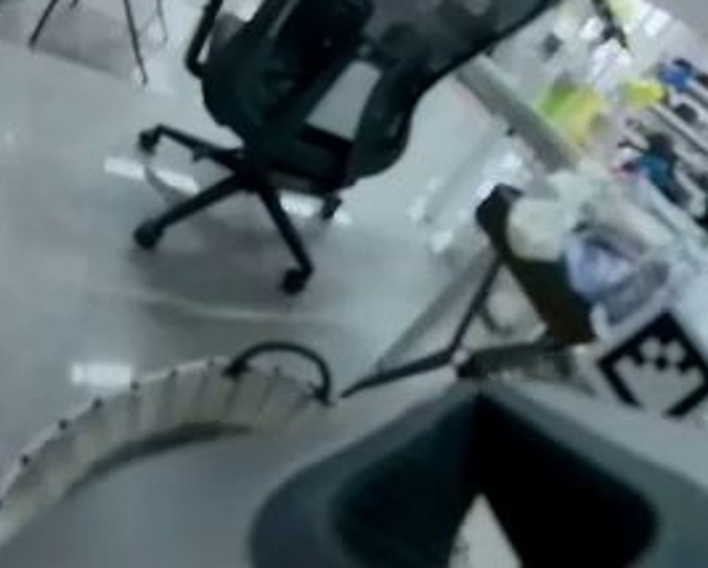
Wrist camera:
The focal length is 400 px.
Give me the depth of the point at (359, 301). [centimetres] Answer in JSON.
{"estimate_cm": 119.6}

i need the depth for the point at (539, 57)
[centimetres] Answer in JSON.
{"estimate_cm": 74.8}

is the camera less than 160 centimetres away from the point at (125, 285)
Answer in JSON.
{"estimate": true}

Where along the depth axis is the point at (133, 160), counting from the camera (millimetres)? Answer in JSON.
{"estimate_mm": 1090}

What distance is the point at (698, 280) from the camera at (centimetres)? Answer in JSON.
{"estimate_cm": 30.8}

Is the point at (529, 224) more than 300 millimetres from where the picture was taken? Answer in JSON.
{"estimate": true}

